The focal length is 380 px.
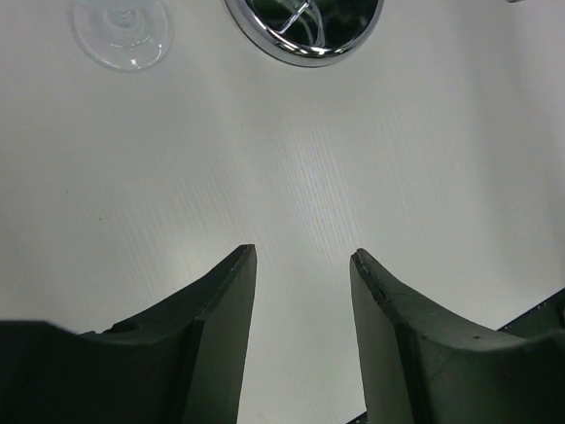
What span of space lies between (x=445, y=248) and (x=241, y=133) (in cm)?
24.7

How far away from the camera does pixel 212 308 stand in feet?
0.290

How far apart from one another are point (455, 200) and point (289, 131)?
198mm

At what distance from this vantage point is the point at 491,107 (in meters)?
0.398

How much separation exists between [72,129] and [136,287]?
0.427 feet

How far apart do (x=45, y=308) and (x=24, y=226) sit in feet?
0.211

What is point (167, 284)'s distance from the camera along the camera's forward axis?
318 mm

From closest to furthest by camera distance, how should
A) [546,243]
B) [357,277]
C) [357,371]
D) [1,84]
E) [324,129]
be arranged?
[357,277], [1,84], [324,129], [357,371], [546,243]

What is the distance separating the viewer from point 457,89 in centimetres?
38.3

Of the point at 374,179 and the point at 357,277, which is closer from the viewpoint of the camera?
the point at 357,277

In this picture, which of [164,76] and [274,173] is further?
[274,173]

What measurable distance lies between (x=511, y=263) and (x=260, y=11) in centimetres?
38.3

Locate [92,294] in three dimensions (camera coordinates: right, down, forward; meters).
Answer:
(-0.148, 0.064, 0.302)

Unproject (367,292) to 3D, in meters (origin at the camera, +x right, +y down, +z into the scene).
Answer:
(0.025, 0.024, 0.111)

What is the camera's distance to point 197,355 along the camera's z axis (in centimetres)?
7.5

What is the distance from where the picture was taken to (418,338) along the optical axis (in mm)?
65

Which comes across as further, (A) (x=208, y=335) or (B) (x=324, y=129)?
(B) (x=324, y=129)

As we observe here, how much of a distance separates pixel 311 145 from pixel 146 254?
169 mm

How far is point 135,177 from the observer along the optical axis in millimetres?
302

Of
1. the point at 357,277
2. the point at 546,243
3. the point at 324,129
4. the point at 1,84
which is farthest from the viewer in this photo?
the point at 546,243

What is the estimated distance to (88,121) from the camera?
0.288m

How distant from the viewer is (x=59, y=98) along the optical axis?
282mm

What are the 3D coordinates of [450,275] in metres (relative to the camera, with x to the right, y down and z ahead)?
(0.183, 0.069, 0.405)
